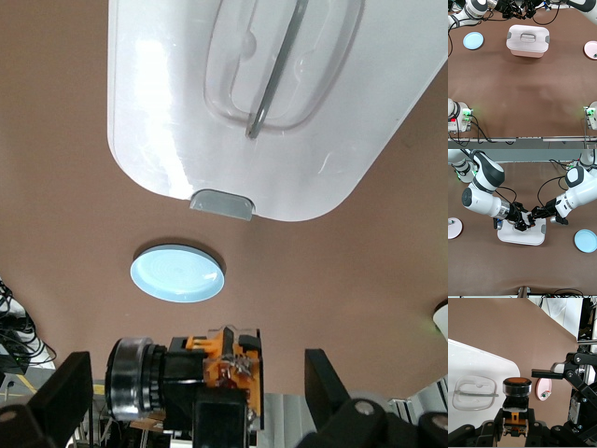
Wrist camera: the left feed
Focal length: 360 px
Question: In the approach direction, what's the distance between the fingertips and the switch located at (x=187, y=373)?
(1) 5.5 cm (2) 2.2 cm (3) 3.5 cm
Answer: 3

